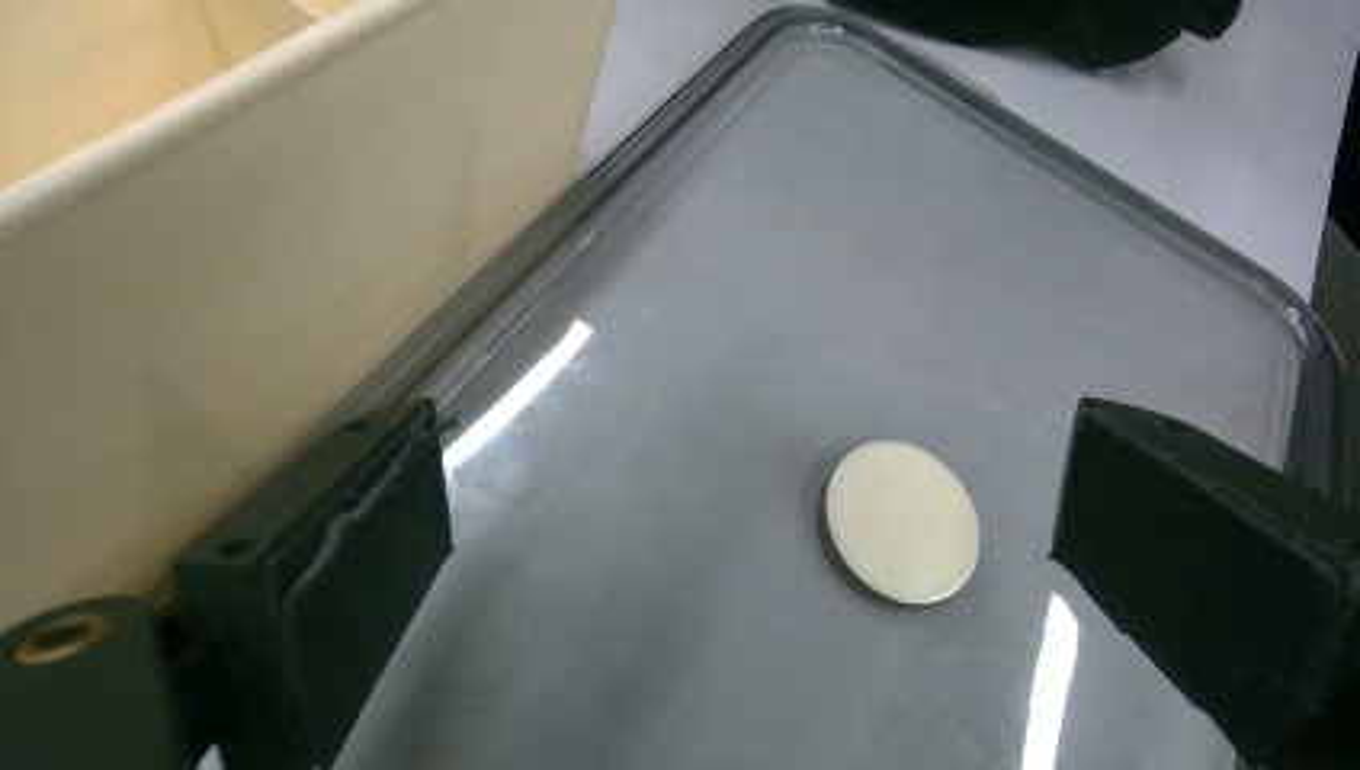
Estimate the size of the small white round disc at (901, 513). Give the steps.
True size ≈ 3.4 cm
Edge pixels: (901, 444), (901, 601)
Apparent size = 601 − 444 = 157 px
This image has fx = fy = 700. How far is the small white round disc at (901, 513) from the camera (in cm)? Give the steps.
Distance from the camera = focal length × true size / apparent size = 700 × 3.4 / 157 = 15.2 cm
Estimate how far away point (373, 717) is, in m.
0.111
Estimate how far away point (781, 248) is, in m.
0.178
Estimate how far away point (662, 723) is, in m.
0.121
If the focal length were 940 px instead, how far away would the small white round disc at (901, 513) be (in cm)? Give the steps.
Distance from the camera = focal length × true size / apparent size = 940 × 3.4 / 157 = 20.4 cm
